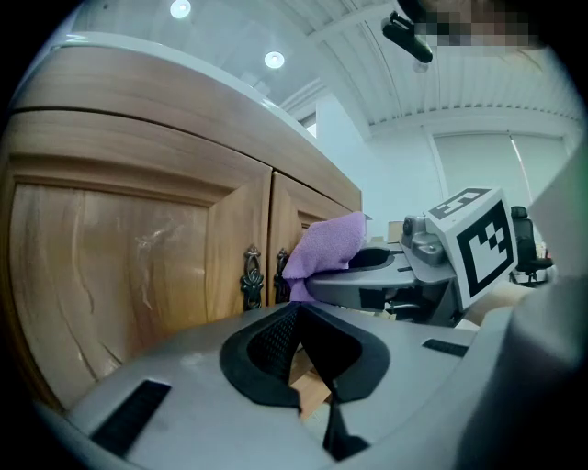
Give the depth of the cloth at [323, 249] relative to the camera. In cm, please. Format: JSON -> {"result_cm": 12.5}
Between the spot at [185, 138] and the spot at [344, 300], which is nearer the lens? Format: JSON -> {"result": "spot at [185, 138]"}
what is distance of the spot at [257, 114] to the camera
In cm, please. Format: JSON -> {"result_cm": 11.7}
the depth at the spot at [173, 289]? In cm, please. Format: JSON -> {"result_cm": 7.5}
